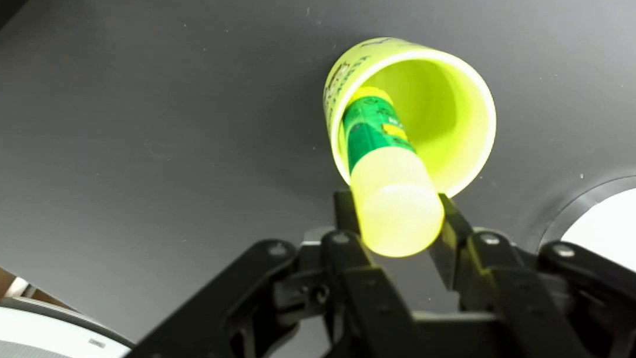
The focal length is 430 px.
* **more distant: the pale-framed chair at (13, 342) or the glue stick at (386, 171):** the pale-framed chair
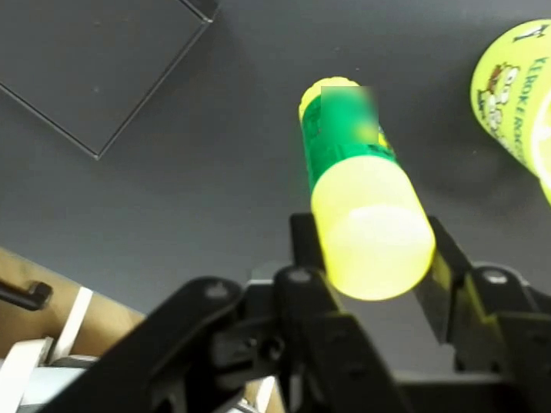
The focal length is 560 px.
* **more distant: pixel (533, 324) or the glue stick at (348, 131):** the glue stick at (348, 131)
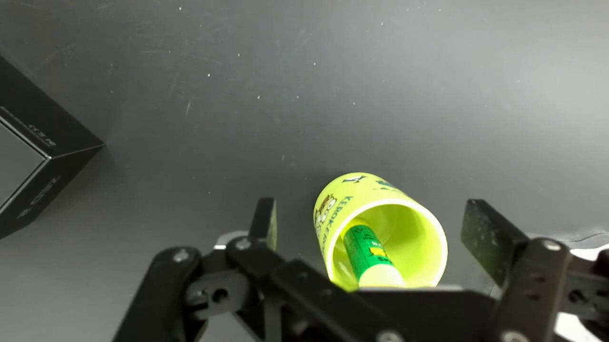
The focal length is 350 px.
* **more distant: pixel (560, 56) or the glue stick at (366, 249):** pixel (560, 56)
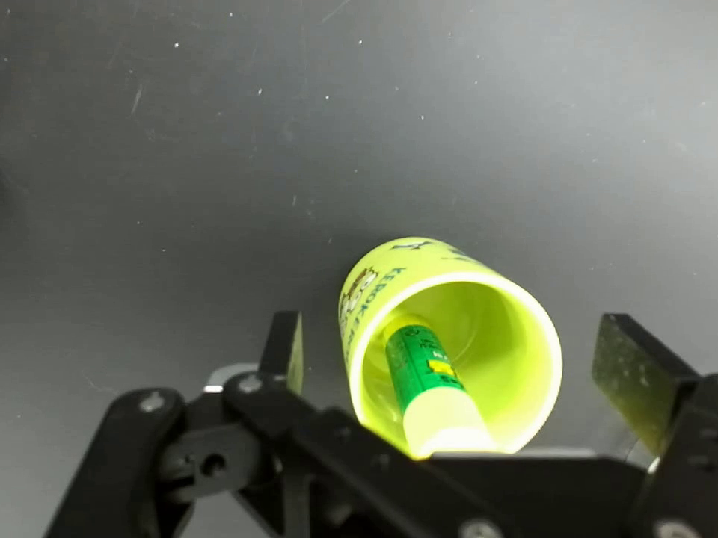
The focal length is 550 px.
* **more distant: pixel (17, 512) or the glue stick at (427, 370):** pixel (17, 512)
